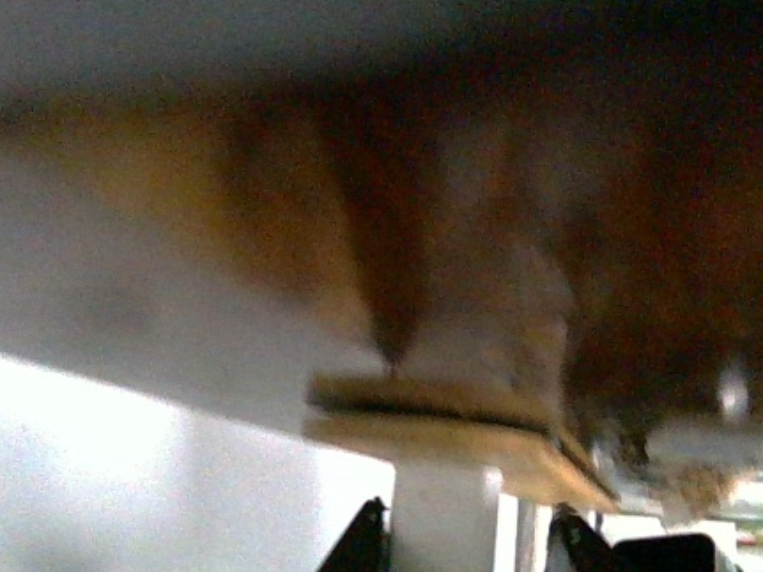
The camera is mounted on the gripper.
The arm brings its fingertips to the tan plate at (x=447, y=429) by translating the gripper 0.2 centimetres to the left, 2.0 centimetres up and 0.9 centimetres back.
The distance from the fingertips to the white post at (x=447, y=564) is 1.8 centimetres.
